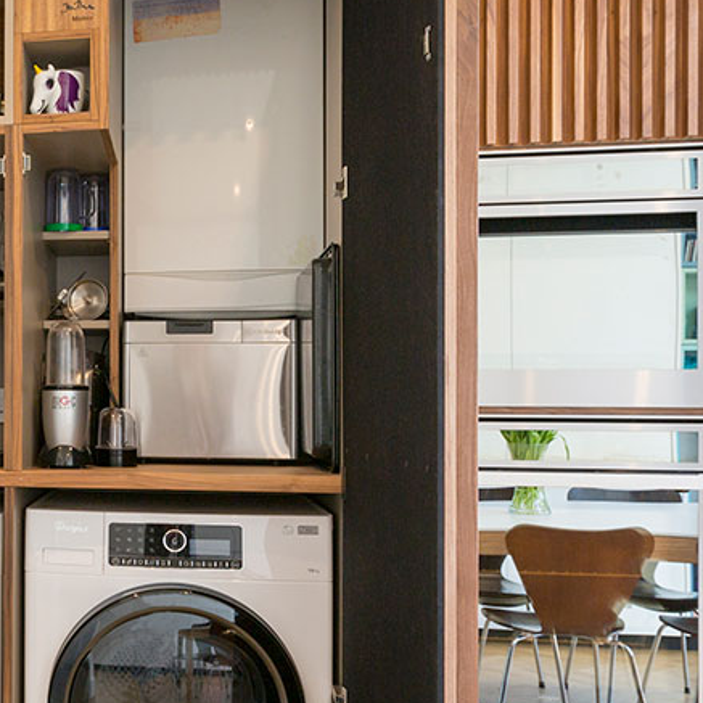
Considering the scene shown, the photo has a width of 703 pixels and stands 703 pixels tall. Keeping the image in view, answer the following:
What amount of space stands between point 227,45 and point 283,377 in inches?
33.6

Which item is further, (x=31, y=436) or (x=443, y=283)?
(x=31, y=436)

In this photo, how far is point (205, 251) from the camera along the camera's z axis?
2284 millimetres

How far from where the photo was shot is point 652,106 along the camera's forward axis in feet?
6.08

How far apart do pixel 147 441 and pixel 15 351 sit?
386 millimetres

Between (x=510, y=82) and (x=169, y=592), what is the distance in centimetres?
121

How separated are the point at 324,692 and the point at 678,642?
2.24 feet

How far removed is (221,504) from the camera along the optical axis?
205cm

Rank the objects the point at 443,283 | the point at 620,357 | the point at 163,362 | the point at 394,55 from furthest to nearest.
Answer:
the point at 163,362 → the point at 620,357 → the point at 394,55 → the point at 443,283

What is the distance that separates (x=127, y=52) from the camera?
93.8 inches

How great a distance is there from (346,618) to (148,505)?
1.77 ft

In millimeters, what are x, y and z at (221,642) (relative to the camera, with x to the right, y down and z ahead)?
(-272, 609, 1839)

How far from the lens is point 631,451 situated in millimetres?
1773

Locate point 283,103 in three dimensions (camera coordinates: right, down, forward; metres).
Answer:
(-0.18, -0.60, 2.33)

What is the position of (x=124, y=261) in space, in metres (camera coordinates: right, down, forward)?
(-0.58, -0.22, 2.30)

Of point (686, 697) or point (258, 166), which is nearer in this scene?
point (686, 697)

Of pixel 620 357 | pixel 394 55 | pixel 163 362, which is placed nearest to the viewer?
pixel 394 55

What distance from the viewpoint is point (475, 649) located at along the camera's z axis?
3.92ft

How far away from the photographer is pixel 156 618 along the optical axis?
6.04 ft

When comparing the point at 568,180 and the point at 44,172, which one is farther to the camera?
the point at 44,172

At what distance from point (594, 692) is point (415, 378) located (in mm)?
807

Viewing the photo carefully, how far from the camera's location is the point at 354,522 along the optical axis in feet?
5.64

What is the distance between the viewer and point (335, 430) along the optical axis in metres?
1.95
